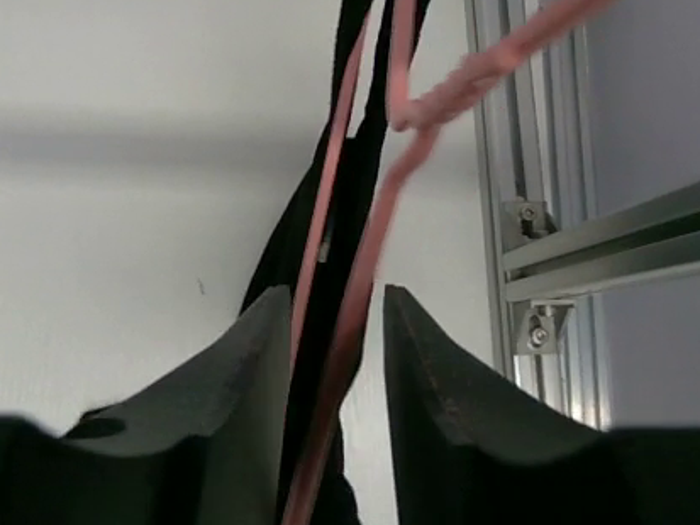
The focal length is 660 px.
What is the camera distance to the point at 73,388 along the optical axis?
1.628ft

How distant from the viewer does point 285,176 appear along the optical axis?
0.539 m

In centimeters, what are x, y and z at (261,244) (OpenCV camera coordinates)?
(-7.1, -1.5, 53.0)

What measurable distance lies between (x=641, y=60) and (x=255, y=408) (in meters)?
0.551

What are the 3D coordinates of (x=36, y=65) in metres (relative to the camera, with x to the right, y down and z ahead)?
(-0.256, -0.161, 0.524)

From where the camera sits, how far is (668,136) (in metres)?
0.511

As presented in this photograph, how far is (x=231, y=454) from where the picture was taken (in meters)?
0.074

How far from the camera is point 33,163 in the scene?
513 mm

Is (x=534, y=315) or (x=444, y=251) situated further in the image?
(x=444, y=251)

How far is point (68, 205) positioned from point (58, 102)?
0.284ft

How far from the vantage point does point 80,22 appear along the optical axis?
53.4 cm

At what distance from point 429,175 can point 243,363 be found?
0.475m

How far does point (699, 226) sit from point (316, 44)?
367 millimetres

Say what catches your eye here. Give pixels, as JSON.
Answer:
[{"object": "hanger wire", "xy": [388, 198]}]

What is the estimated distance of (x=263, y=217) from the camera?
0.533 meters

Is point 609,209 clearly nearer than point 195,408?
No

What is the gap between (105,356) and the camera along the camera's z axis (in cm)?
50.2

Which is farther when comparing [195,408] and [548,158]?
[548,158]
